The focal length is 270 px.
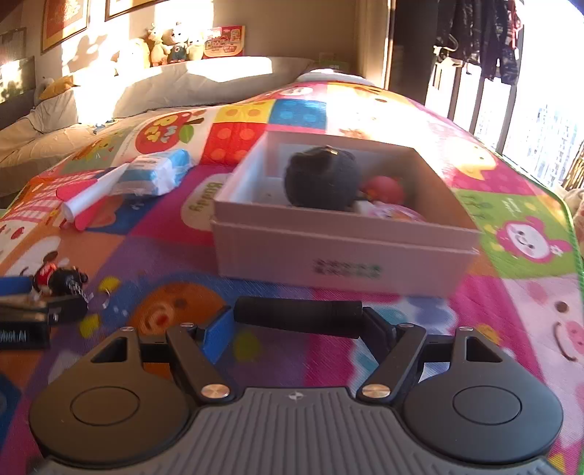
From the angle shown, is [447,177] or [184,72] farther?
[184,72]

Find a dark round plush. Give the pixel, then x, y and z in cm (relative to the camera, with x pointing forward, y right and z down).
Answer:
(321, 179), at (23.7, 2.3, -5.9)

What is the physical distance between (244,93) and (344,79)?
2.153 feet

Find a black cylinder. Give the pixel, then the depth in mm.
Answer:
[298,316], 128 mm

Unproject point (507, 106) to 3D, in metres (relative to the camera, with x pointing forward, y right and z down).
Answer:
(1.895, 2.196, -1.454)

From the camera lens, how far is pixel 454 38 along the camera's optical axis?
1114 mm

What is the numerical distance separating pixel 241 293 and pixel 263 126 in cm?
32.3

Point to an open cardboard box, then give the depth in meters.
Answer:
(329, 252), 0.185 meters

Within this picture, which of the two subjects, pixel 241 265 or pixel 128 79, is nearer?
pixel 241 265

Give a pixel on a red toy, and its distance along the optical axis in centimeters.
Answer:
(383, 188), 28.8 centimeters

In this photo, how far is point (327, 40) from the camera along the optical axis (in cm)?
120.0

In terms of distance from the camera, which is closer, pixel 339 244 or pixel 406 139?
pixel 339 244

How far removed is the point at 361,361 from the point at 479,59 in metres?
2.027

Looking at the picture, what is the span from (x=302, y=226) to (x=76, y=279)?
188mm

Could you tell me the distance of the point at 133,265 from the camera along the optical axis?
0.216m

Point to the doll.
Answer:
(54,278)

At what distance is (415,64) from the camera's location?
1.014 m

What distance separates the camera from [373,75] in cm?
94.4

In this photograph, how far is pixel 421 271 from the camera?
189 mm

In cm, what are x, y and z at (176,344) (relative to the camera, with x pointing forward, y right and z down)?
(7.3, -3.6, 3.0)

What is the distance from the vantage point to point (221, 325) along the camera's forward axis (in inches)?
4.34

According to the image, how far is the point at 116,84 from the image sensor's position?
121.5cm
